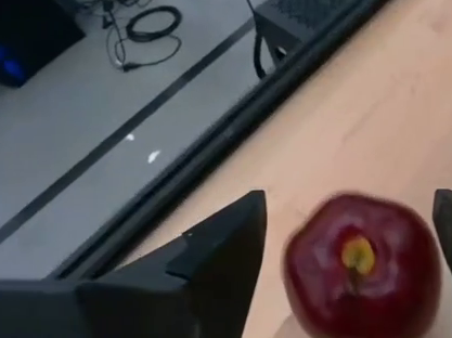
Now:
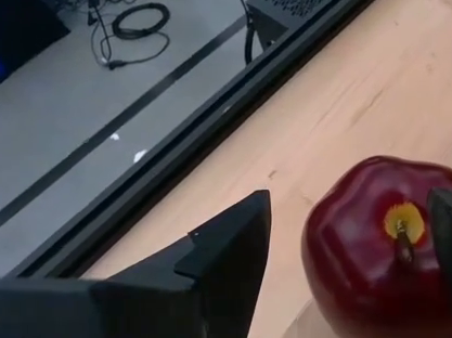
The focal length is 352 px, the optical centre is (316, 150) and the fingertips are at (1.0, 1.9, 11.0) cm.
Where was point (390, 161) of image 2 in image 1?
[357, 195]
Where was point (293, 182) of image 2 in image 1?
[287, 198]
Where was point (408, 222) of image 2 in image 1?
[360, 255]
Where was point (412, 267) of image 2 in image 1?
[361, 290]
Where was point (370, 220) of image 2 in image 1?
[333, 249]
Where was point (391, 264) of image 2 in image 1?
[346, 288]
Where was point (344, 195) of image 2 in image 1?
[316, 225]
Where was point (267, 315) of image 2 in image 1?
[260, 317]
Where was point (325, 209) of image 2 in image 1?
[300, 238]
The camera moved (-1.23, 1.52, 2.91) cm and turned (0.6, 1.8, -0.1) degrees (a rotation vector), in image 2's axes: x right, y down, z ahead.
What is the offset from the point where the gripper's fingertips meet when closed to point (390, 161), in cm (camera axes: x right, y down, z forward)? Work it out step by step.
Match in image 1: (357, 195)
Lens distortion: small
Without the rotation = (357, 195) rotated by (-0.6, -1.8, 0.1) degrees = (346, 199)
Shift in x = 346 - 390 = -44 px
Pixels from centre = 346 - 316 = 30 px
Depth = (focal length · move right - pixels from centre · move ahead) / shift = (352 · (-1.23) - 30 · 2.91) / (-44) = (-432.96 - 87.3) / (-44) = -520.26 / (-44) = 11.8 cm
Right of the camera = (x - centre x) · depth / focal length = (390 - 316) · 11.8 / 352 = 2.5 cm
Down from the camera = (y - centre y) · depth / focal length = (161 - 150) · 11.8 / 352 = 0.4 cm
From the fingertips = (right, down, depth) - fingertips = (2.5, 0.4, 11.8) - (1.0, 1.9, 11.0) = (1.5, -1.5, 0.8) cm
Would closing now pinch that exact spot? maybe
